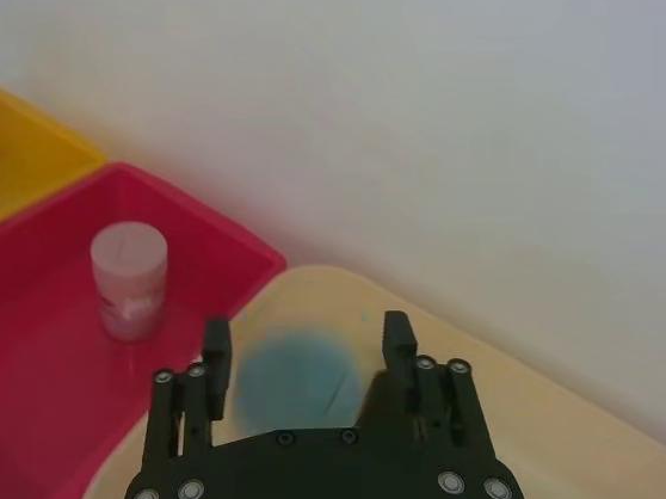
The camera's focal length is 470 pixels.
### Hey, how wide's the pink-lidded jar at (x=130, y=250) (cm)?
4.7 cm.

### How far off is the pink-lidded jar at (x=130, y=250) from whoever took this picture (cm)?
32.5 cm.

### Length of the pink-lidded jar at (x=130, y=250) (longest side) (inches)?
3.6 in.

